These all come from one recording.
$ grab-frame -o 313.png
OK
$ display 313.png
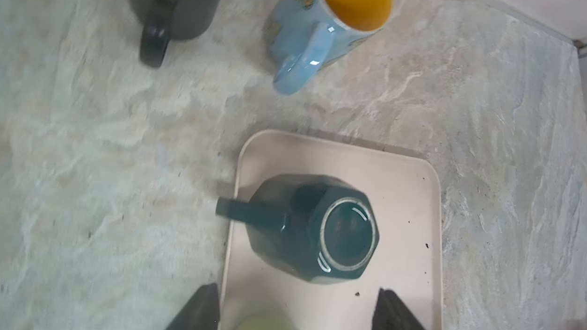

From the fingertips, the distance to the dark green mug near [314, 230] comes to 12 cm.
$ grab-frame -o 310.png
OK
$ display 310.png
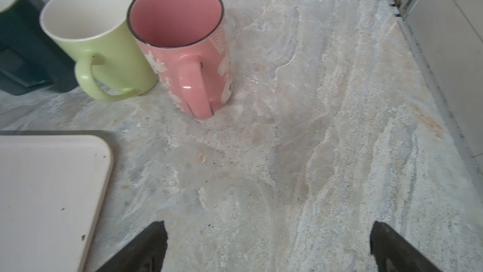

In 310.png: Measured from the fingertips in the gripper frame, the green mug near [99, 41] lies 15 cm to the left, 6 cm up and 14 cm forward.
